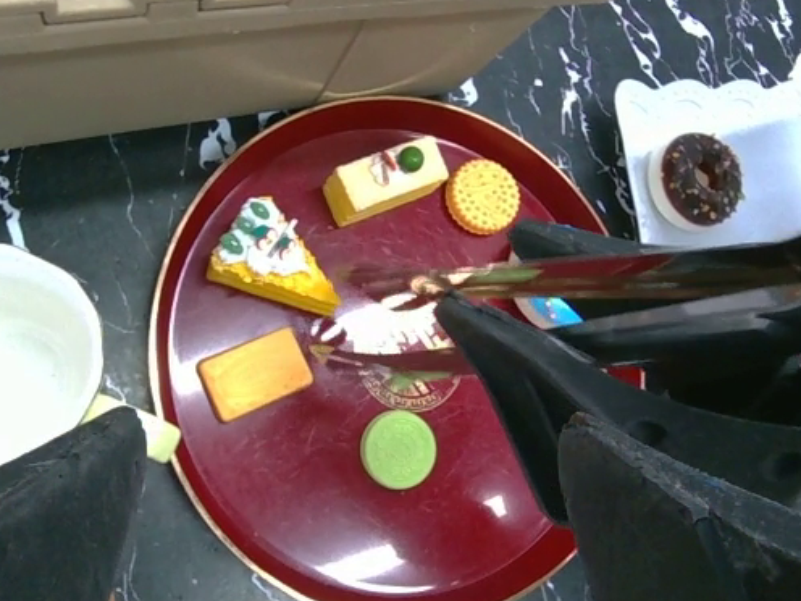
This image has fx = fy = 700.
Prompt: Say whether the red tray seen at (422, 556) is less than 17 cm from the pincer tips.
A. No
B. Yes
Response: A

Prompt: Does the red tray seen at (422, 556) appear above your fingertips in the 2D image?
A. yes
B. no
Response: B

